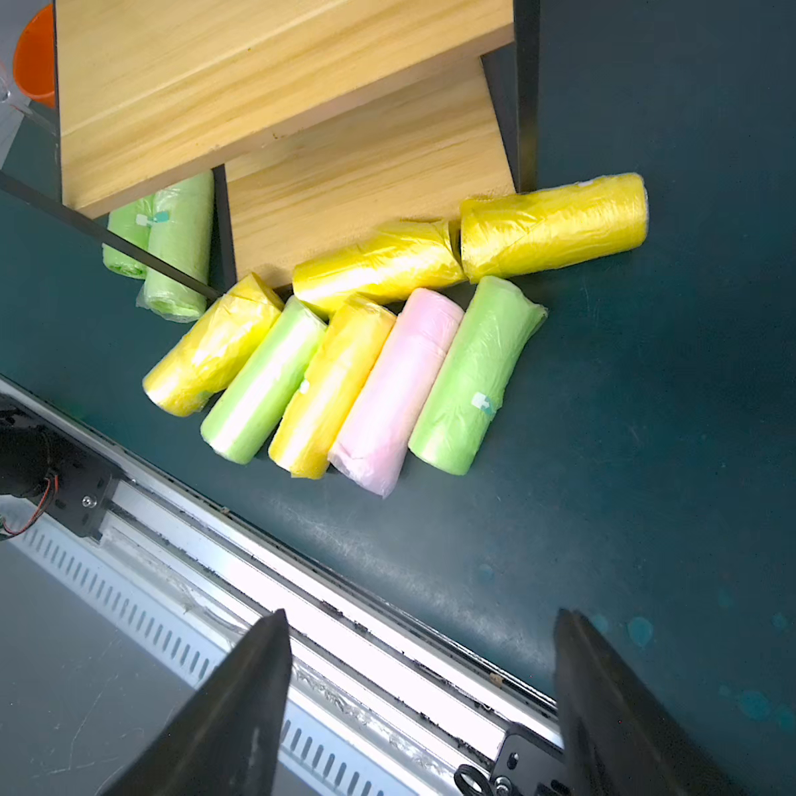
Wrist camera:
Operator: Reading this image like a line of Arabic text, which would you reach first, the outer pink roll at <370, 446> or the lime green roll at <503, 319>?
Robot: the lime green roll
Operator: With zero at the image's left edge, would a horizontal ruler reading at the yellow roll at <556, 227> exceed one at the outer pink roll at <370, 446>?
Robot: yes
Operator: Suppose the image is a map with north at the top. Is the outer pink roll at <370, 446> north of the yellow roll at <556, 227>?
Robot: no
